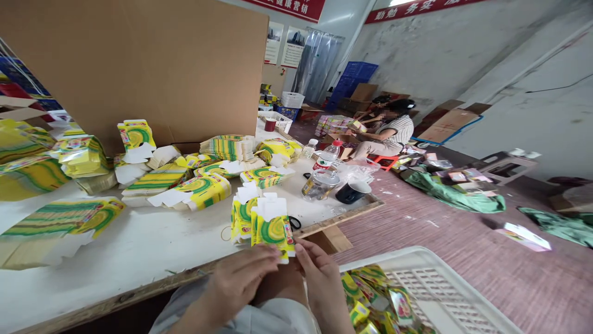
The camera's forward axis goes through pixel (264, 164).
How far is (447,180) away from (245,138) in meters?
2.519

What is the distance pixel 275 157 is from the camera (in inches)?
22.54

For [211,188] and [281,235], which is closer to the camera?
[281,235]

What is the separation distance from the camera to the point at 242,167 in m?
0.499

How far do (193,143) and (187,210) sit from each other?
374mm

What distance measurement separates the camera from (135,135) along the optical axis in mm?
442

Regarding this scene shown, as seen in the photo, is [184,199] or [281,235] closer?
[281,235]

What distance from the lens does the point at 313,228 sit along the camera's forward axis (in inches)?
16.09

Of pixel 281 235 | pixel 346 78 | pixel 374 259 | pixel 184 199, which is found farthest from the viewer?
pixel 346 78

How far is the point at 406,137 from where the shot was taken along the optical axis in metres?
1.559

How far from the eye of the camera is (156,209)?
440 mm

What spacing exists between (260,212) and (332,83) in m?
6.465

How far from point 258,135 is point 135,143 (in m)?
0.718

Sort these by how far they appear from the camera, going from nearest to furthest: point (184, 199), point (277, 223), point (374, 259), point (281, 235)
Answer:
point (281, 235) → point (277, 223) → point (184, 199) → point (374, 259)

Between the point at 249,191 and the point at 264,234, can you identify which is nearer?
the point at 264,234

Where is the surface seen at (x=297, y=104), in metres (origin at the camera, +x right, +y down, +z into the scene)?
(0.630, -1.515, 2.753)

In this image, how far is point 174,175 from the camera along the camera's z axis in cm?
46.0

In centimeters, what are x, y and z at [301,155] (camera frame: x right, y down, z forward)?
(19.0, -6.7, 75.7)

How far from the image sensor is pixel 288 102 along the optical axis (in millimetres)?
2760

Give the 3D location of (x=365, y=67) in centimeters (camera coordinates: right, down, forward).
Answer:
(257.9, -329.7, 368.7)

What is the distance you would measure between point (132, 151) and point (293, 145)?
24.77 inches

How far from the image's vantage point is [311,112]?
3.445 m

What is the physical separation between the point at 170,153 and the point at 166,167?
68 millimetres
